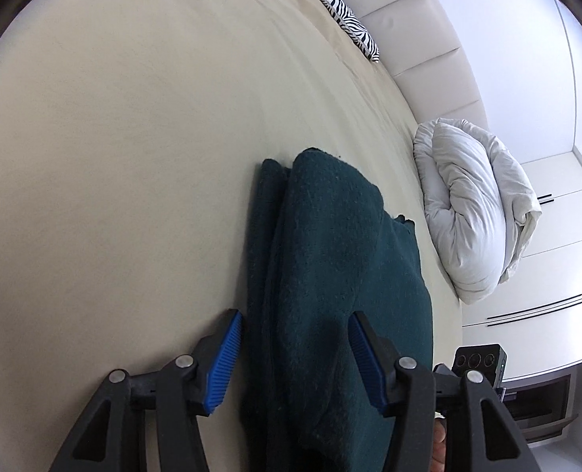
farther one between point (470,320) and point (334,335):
Point (470,320).
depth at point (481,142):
60.1 cm.
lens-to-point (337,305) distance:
11.5 cm.
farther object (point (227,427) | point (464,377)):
Point (227,427).
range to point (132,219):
7.5 cm.
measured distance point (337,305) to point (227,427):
7.9 cm.
